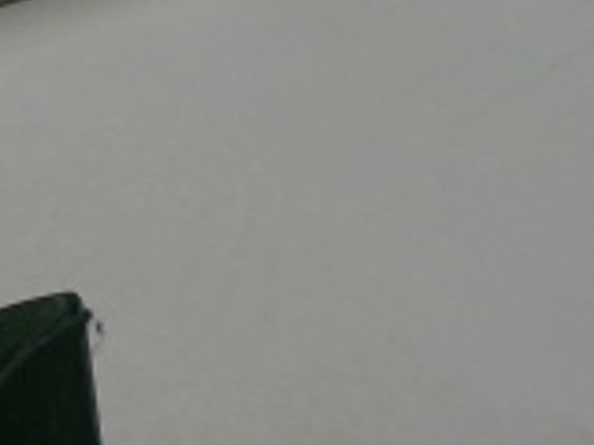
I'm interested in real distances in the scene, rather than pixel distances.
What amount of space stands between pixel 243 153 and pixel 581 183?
4.39 inches

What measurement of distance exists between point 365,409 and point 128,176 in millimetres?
127

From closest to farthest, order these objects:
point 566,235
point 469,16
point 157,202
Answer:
point 566,235 → point 157,202 → point 469,16

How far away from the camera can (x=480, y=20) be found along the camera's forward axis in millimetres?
367

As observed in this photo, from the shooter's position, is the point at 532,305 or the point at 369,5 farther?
the point at 369,5

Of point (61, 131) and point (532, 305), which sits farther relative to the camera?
point (61, 131)

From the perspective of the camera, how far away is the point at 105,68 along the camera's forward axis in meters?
0.341

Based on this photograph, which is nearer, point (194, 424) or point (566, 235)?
point (194, 424)

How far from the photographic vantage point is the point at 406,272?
22.0 cm

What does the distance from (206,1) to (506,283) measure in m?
0.239

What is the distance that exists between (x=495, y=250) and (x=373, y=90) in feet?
0.351

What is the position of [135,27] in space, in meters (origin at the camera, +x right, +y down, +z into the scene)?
(-0.069, -0.084, 0.374)

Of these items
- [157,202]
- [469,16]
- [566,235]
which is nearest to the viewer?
[566,235]

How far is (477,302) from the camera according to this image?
0.208 metres

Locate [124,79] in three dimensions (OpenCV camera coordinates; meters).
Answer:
(-0.066, -0.055, 0.331)

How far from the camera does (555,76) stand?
316mm

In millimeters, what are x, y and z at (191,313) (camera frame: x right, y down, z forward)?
(-27, 24, 212)

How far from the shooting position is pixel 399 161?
268mm

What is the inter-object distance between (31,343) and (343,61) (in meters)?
0.269

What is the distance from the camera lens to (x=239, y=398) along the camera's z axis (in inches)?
7.31

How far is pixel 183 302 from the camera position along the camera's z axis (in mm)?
216

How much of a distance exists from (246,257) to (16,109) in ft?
0.431

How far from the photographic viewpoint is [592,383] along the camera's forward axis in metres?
0.181
